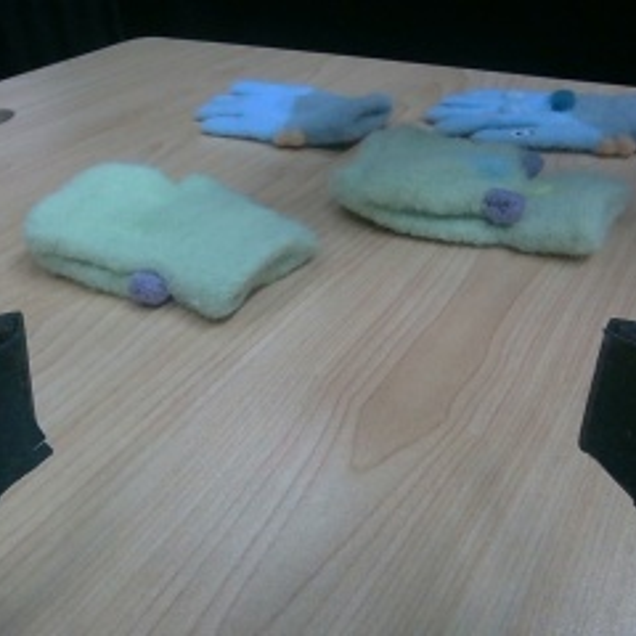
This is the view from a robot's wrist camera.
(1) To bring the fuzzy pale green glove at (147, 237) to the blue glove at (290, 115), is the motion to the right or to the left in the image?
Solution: Right.
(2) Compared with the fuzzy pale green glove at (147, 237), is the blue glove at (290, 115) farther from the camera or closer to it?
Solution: Farther.
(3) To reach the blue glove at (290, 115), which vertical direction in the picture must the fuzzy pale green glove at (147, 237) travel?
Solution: Up.
